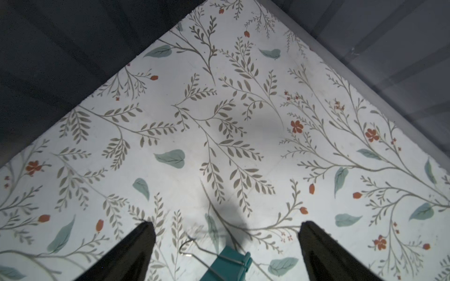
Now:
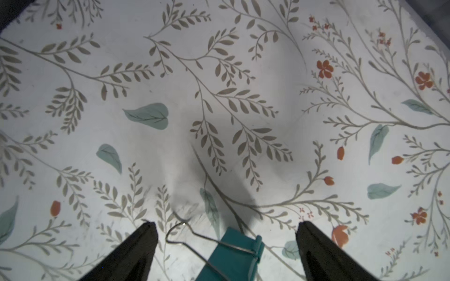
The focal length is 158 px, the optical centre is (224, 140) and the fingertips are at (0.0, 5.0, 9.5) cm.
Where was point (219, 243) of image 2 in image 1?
[218, 256]
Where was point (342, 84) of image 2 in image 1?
[310, 137]
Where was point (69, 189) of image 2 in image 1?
[111, 211]
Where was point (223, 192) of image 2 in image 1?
[222, 217]
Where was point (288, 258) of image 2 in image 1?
[273, 275]
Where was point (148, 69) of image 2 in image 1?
[173, 126]
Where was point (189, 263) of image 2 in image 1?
[194, 274]
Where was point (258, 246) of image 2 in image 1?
[247, 259]
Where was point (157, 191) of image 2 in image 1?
[173, 215]
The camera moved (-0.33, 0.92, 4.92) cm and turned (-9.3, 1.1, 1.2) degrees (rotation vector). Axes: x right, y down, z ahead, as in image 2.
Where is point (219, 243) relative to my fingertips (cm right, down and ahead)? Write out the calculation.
Same point in image 1: (218, 256)
Lens distortion: small, but non-square pixels can throw off triangulation
Depth ≈ 9.9 cm
Right of the camera ≈ -0.3 cm
Down from the camera ≈ 6.1 cm
From the fingertips = (right, down, depth) - fingertips = (-0.3, 6.1, 9.9) - (0.0, 5.0, 9.5) = (-0.3, 1.1, 0.4) cm
Between the fingers? maybe
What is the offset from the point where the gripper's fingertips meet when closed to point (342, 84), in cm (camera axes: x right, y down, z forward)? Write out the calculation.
Same point in image 1: (310, 137)
Lens distortion: small
With the camera's turn undone = (310, 137) rotated by (9.3, -1.1, -1.2) degrees = (307, 109)
Disparity in x = 307 - 342 = -35 px
Pixels from centre = 307 - 224 = 83 px
Depth = (focal length * move right - pixels from centre * move ahead) / disparity = (158 * (-0.33) - 83 * 4.92) / (-35) = (-52.14 - 408.36) / (-35) = -460.5 / (-35) = 13.2 cm
Right of the camera ≈ 9.8 cm
Down from the camera ≈ -4.3 cm
From the fingertips = (right, down, depth) - fingertips = (9.8, -4.3, 13.2) - (0.0, 5.0, 9.5) = (9.8, -9.3, 3.7) cm
Between the fingers? no
